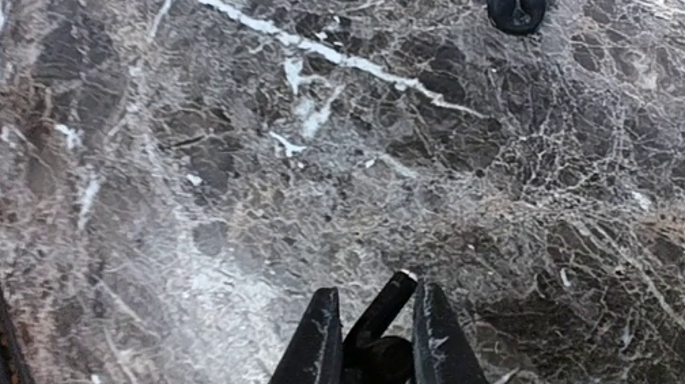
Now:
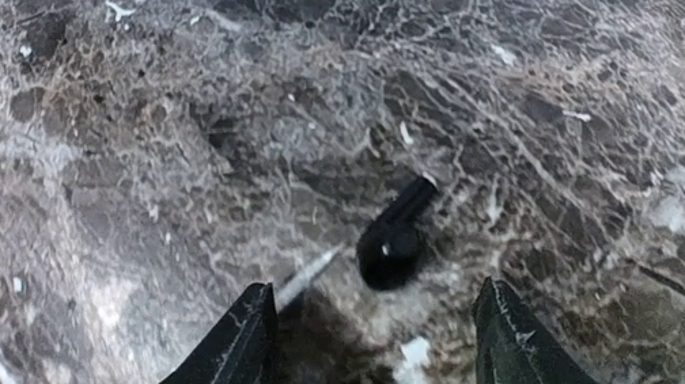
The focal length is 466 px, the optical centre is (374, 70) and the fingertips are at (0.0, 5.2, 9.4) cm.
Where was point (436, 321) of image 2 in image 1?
out of view
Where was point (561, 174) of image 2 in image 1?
[678, 305]
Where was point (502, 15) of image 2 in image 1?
[640, 159]
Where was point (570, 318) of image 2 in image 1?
out of view
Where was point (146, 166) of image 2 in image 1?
[348, 307]
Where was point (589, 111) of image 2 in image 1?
out of view
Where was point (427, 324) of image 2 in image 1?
out of view
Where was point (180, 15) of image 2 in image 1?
[353, 157]
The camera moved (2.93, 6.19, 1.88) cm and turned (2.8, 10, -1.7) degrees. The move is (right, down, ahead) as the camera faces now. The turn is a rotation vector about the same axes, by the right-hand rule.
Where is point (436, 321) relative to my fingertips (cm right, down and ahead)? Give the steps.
Same point in image 1: out of view, so can't triangulate
Depth ~ 9.6 cm
Right of the camera ~ 1.4 cm
Down from the camera ~ 5.8 cm
Offset = (right, down, depth) - fingertips = (1.4, 5.8, 9.6) - (0.0, 5.2, 9.4) = (1.4, 0.6, 0.2) cm
Between the fingers? yes
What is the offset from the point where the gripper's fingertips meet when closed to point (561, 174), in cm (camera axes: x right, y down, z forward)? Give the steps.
Same point in image 1: (678, 305)
Lens distortion: too large to triangulate
Depth ~ 11.5 cm
Right of the camera ~ 5.0 cm
Down from the camera ~ 2.8 cm
Offset = (right, down, depth) - fingertips = (5.0, 2.8, 11.5) - (0.0, 5.2, 9.4) = (5.0, -2.4, 2.1) cm
Between the fingers? no
